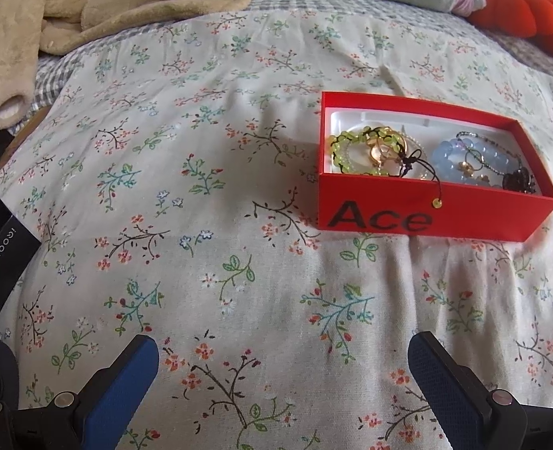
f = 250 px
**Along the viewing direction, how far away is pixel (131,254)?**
The camera is 19.8 centimetres from pixel (131,254).

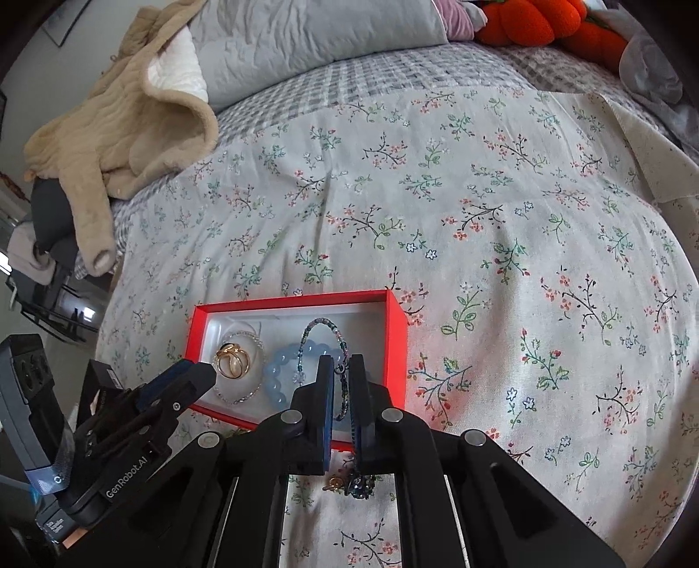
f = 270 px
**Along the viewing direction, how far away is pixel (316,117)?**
The camera is 32.1 centimetres from pixel (316,117).

